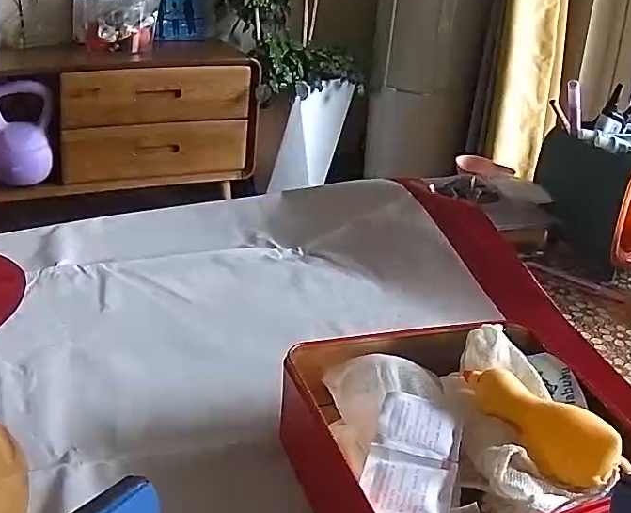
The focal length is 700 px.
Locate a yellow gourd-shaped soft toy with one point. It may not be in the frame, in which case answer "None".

[544, 426]

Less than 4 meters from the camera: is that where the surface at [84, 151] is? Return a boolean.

True

